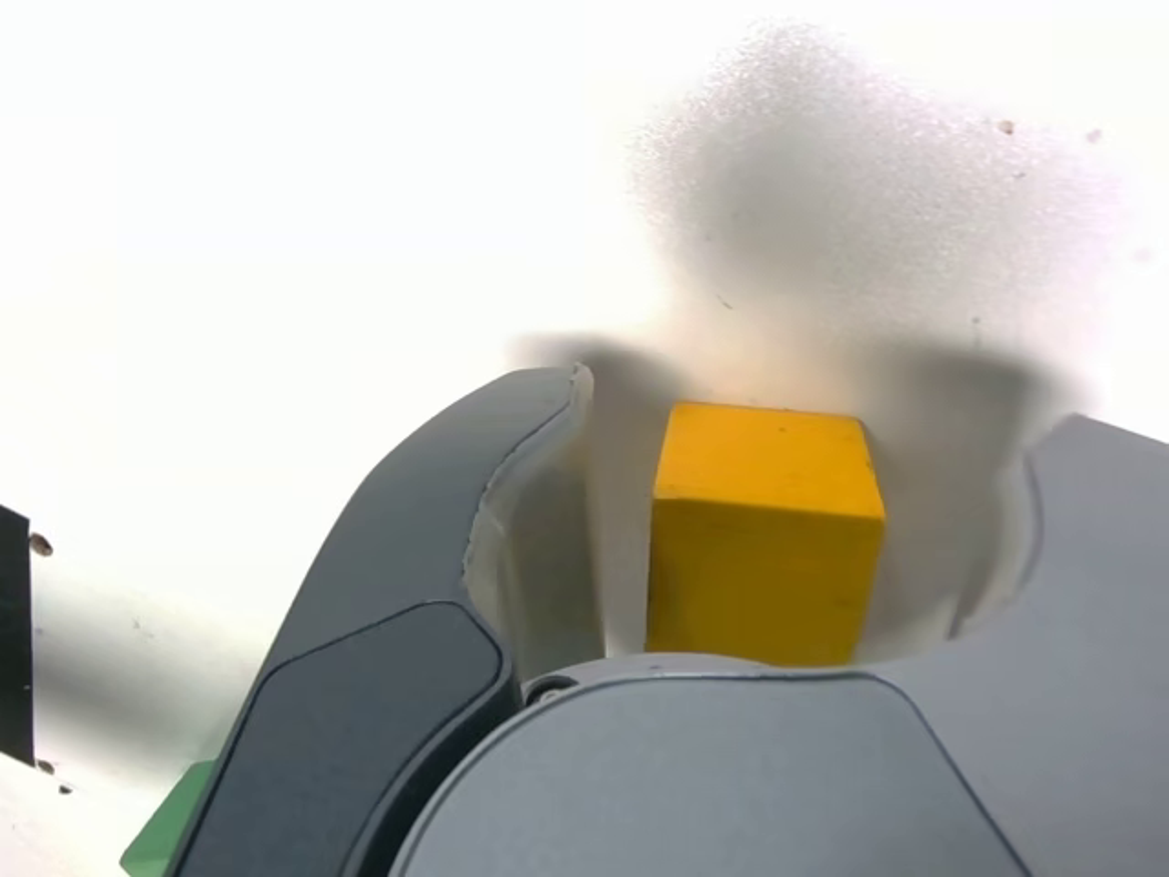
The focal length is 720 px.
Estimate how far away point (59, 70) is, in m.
0.156
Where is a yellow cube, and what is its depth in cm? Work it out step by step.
Location: (769, 512)
Edges: (652, 525), (880, 547)
Span in pixels = √((880 − 652)² + (547 − 525)²) = 229 px
Real span ≈ 3.8 cm
Distance from the camera = focal length × real span ÷ span in pixels = 720 × 3.8 ÷ 229 = 11.9 cm
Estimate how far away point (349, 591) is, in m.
0.078
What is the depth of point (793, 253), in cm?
14.1
